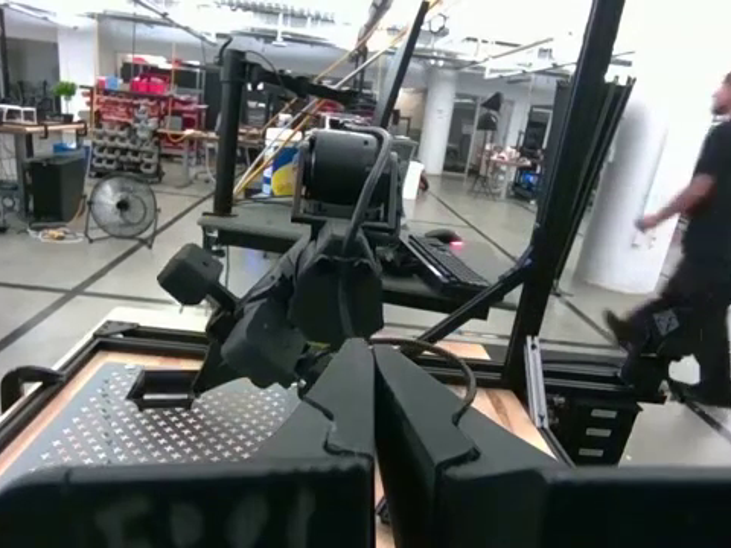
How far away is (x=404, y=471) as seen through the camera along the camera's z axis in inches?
3.04

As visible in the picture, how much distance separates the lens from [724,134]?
94.00 inches

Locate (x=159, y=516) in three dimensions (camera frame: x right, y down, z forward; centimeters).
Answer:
(-1.5, 1.8, 3.5)

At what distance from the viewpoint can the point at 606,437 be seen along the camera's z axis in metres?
0.812

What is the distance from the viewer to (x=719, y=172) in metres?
2.324

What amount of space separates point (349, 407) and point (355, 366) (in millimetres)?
17

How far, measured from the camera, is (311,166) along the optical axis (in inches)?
12.38

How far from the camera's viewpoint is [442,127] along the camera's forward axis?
406.8 cm

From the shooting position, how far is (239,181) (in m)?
1.221

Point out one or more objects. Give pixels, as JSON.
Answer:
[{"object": "person", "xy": [708, 261]}]

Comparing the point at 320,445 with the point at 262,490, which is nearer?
the point at 262,490

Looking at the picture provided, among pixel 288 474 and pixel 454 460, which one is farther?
pixel 454 460

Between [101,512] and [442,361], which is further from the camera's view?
[442,361]

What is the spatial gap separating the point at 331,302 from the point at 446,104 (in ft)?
13.150

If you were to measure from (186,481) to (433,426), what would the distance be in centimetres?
4.2

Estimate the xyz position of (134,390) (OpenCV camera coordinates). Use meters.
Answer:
(-0.263, 0.133, 0.541)

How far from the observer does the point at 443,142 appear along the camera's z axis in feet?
13.475

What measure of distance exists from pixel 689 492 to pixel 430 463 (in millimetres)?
33
